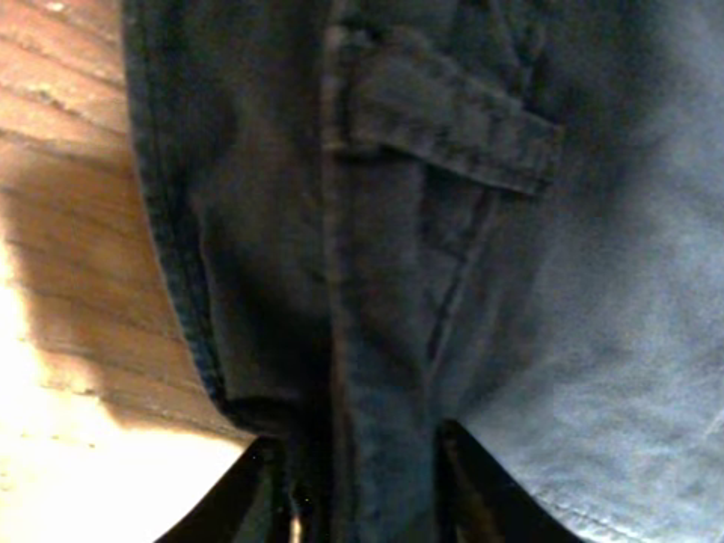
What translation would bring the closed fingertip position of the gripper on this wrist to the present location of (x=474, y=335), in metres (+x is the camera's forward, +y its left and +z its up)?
(0.001, -0.023, 0.021)

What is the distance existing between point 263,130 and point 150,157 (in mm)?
16

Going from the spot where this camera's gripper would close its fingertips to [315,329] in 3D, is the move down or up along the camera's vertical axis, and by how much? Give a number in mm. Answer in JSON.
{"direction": "up", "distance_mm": 24}

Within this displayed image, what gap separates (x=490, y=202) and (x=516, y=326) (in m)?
0.027

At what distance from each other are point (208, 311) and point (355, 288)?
0.079ft

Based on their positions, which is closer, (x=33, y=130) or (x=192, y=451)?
(x=33, y=130)

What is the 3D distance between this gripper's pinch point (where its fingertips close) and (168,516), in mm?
40

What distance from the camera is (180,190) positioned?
72 millimetres

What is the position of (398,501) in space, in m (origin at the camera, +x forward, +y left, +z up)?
(0.082, -0.006, -0.039)

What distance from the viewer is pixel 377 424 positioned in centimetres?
8.3

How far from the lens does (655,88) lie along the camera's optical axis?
0.088 meters

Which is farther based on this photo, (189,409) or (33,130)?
(189,409)

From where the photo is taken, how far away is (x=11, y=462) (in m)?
0.083

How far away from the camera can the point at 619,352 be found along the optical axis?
0.361 ft

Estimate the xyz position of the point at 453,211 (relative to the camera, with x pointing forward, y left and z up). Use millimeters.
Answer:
(85, -16, 10)

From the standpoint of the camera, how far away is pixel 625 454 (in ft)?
0.420

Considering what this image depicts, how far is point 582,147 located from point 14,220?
0.306 feet

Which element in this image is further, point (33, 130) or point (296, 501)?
point (296, 501)

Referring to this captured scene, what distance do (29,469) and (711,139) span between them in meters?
0.142

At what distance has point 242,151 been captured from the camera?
72mm

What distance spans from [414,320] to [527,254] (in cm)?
2.6

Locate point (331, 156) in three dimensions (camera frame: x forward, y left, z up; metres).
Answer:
(0.074, 0.005, 0.017)

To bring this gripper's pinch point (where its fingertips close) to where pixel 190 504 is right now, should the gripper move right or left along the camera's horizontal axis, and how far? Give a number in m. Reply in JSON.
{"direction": "left", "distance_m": 0.033}

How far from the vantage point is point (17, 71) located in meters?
0.063

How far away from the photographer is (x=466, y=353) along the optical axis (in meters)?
0.097
